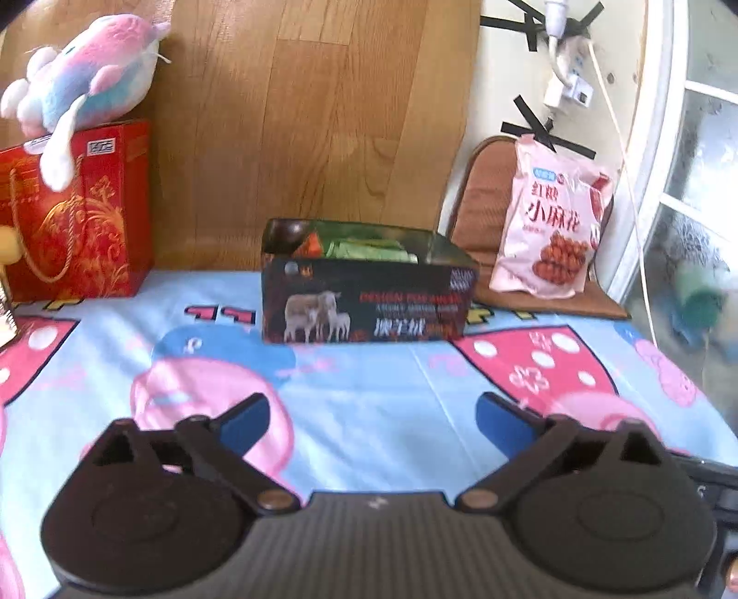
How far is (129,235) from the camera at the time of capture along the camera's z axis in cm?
29.9

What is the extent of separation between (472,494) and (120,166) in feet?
1.252

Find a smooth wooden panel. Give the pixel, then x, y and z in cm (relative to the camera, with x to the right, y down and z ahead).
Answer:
(300, 138), at (-9.7, -22.4, 38.5)

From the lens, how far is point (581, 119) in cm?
46.0

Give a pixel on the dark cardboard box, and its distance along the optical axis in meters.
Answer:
[369,300], 0.303 meters

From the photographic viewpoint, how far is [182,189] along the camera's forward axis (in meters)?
0.375

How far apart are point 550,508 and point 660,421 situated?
14.82 inches

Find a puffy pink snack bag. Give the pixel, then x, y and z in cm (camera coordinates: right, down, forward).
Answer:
(549,221), at (24.4, -13.5, 43.2)

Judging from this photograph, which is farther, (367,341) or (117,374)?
(367,341)

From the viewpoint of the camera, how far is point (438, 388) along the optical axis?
28.7 centimetres

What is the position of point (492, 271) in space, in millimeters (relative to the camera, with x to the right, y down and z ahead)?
(183, -74, 525)

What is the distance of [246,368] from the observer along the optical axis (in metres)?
0.266

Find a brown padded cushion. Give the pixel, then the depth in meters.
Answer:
[485, 208], 0.495 meters

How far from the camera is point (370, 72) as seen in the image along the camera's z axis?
34.8 centimetres

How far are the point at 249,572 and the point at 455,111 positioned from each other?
496 millimetres

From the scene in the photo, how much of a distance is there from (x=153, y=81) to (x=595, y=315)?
2.368ft

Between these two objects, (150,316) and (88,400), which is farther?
(150,316)

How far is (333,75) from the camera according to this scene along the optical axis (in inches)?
13.52

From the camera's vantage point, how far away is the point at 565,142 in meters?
0.476

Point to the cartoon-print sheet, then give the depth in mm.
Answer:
(369,415), 248 mm

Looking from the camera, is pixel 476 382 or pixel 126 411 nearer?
pixel 126 411

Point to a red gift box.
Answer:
(74,217)

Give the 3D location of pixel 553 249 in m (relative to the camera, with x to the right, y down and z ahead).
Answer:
(0.258, -0.099, 0.452)
